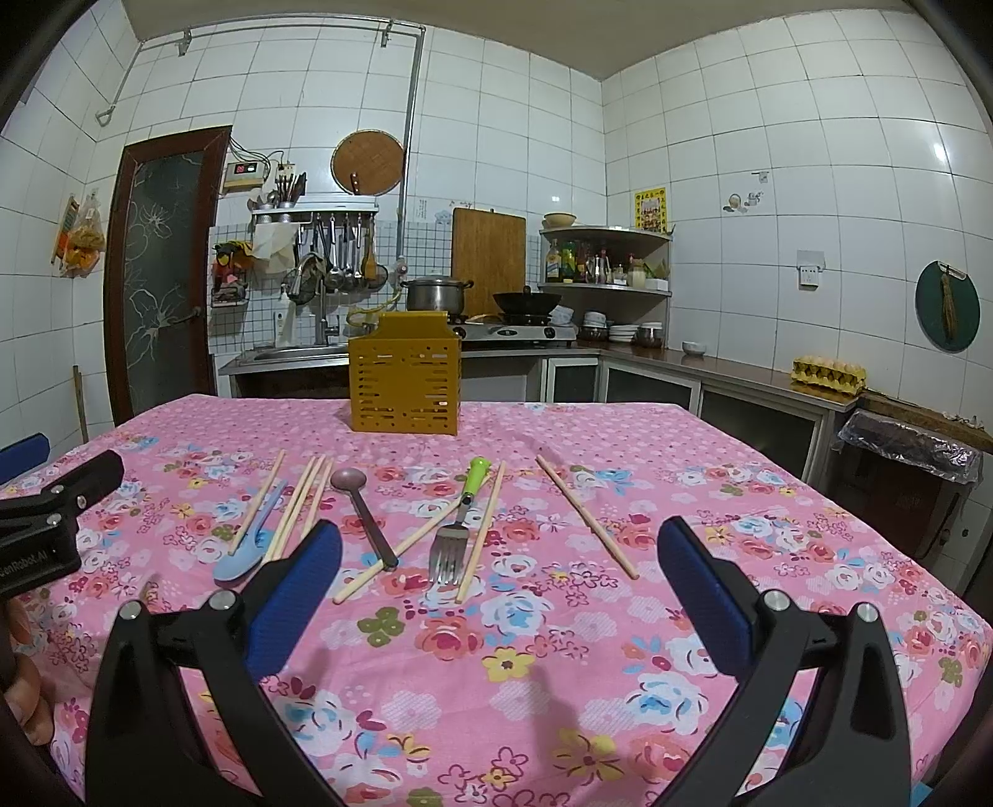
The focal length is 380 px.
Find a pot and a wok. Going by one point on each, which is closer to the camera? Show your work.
Pot: pixel (435, 295), depth: about 148.1 cm
Wok: pixel (528, 303), depth: about 165.1 cm
Compare the depths: 148.1 < 165.1
Closer to the camera: pot
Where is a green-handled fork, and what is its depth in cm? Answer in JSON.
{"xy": [460, 528], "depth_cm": 28.1}
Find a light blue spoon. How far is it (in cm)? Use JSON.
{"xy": [246, 553], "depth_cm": 22.1}
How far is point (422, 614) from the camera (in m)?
0.196
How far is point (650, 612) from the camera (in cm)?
19.2
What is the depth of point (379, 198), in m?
1.579
